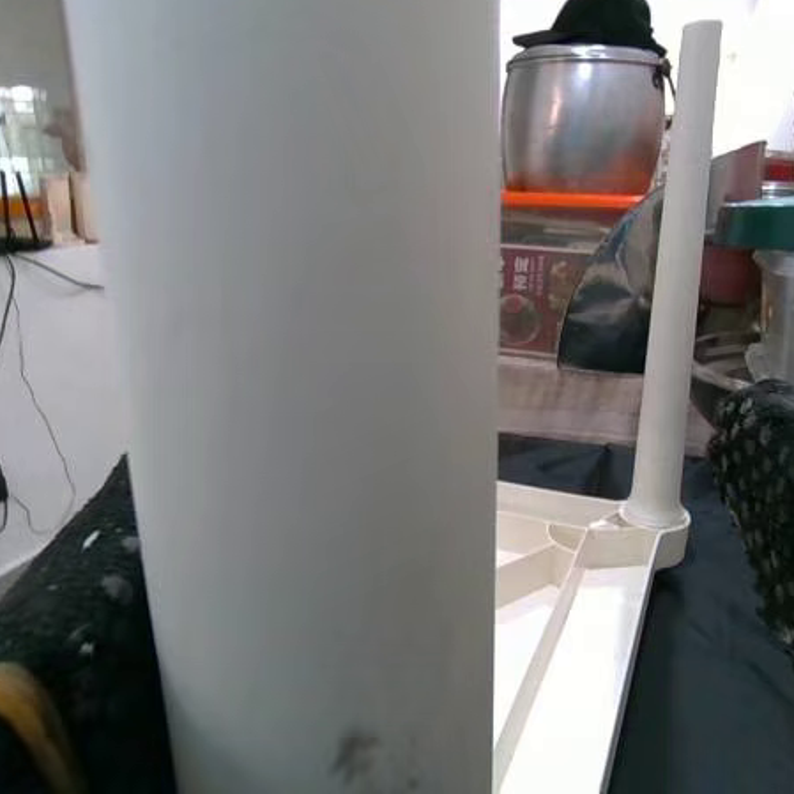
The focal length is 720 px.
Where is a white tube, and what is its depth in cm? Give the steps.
Position in the image: (651, 506)
Edges: (653, 525), (690, 23)
Span in pixels = sqrt((690 - 653)**2 + (525 - 23)**2) = 503 px
Real span ~ 29.2 cm
Distance from the camera = focal length * real span / span in pixels = 720 * 29.2 / 503 = 41.8 cm
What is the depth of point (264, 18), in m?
0.050
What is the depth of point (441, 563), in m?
0.058
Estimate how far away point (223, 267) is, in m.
0.053
